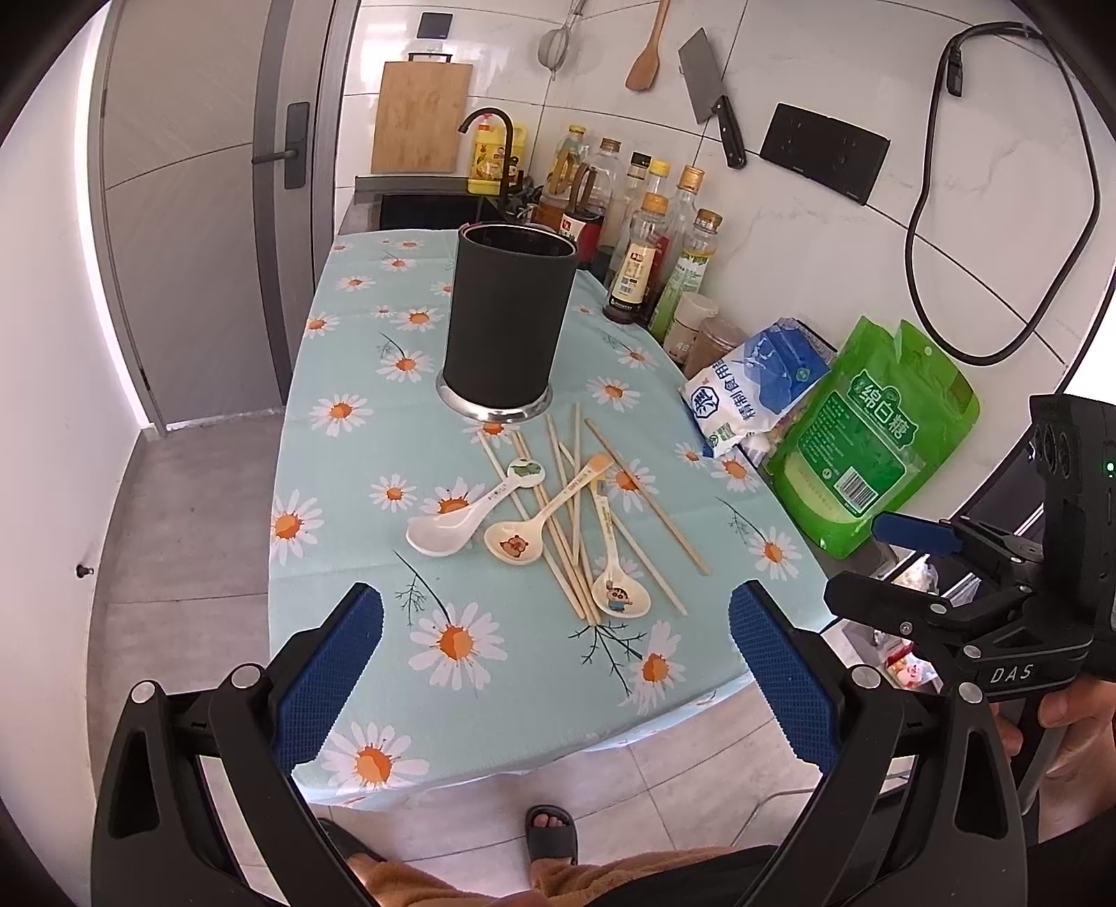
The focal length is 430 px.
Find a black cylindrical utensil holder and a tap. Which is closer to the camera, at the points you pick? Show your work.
Black cylindrical utensil holder: pixel (513, 275), depth ~ 31.0 cm
Tap: pixel (482, 111), depth ~ 80.2 cm
Depths: 31.0 < 80.2
Closer to the camera: black cylindrical utensil holder
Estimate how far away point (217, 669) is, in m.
0.822
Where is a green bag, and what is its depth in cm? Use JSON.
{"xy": [893, 407], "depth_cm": 31.2}
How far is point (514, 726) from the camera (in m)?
0.227
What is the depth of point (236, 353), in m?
1.217
